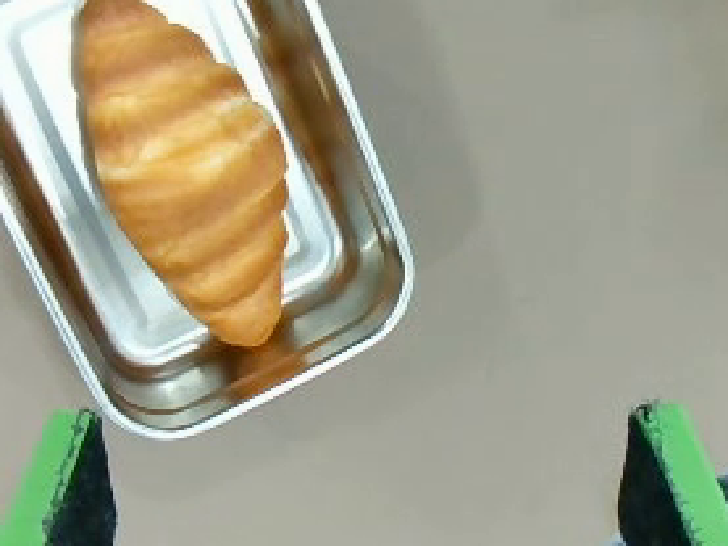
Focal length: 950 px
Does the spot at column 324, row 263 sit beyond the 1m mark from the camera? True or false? false
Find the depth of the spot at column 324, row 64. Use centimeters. The camera is 33.2cm from the spot at column 324, row 64.
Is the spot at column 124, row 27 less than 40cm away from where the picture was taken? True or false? true
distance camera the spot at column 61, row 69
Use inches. The depth is 13.4in.
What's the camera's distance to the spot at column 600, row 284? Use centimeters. Around 45.7cm.
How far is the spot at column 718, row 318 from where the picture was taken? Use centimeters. Approximately 49.3cm.
